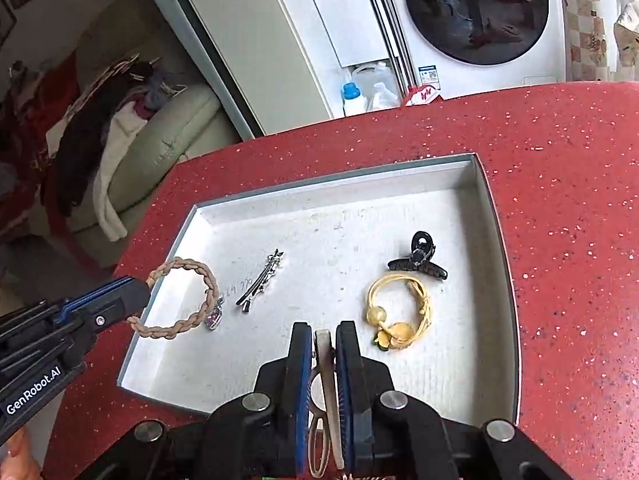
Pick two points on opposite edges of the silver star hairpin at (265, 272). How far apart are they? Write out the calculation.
True size ≈ 6.1 cm
Edges: (240, 309), (281, 251)
Size in pixels = √((281 − 240)² + (309 − 251)²) = 71 px
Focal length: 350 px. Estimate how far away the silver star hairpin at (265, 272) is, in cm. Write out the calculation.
Depth = focal length × true size / size in pixels = 350 × 6.1 / 71 = 30.1 cm
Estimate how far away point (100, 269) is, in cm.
127.8
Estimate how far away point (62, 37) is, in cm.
159.1
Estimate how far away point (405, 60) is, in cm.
101.5
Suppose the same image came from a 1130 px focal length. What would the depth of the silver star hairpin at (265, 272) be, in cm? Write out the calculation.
Depth = focal length × true size / size in pixels = 1130 × 6.1 / 71 = 97.1 cm
